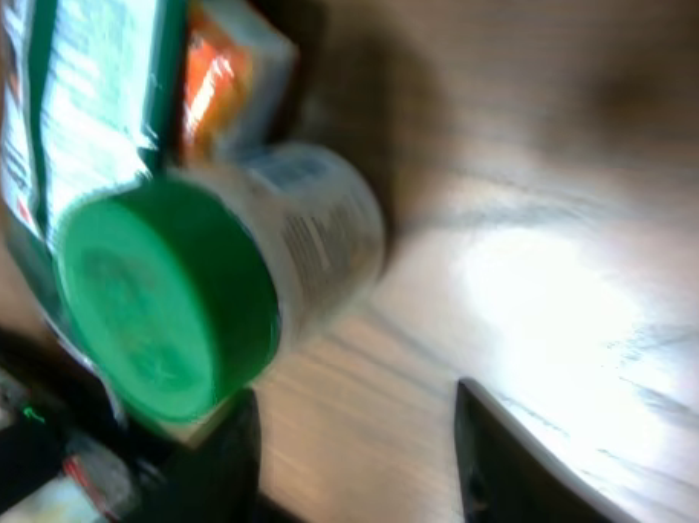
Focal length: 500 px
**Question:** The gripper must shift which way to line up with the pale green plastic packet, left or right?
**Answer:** left

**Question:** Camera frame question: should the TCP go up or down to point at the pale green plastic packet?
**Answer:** up

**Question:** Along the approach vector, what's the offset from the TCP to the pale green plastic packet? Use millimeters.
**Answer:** 94 mm

